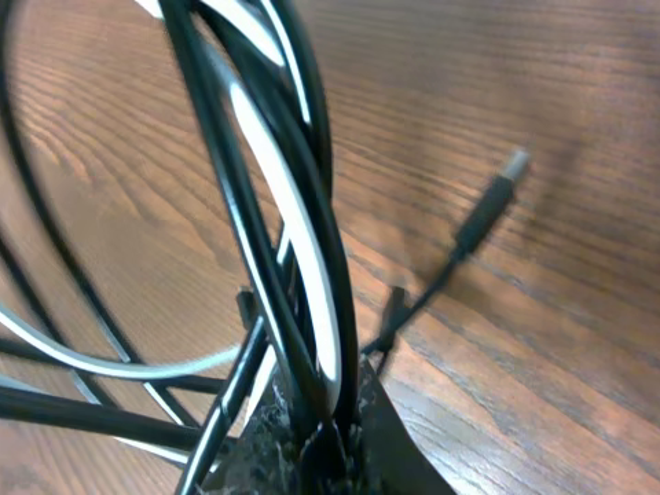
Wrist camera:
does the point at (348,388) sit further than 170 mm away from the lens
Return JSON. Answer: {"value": false}
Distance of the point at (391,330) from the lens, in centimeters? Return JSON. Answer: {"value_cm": 20.8}
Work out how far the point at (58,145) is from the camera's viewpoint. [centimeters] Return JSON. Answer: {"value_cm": 39.3}
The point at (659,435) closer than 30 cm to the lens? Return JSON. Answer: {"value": true}
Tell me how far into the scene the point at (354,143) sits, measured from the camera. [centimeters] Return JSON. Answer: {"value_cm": 24.4}
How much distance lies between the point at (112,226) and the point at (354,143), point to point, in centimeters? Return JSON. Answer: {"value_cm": 19.8}
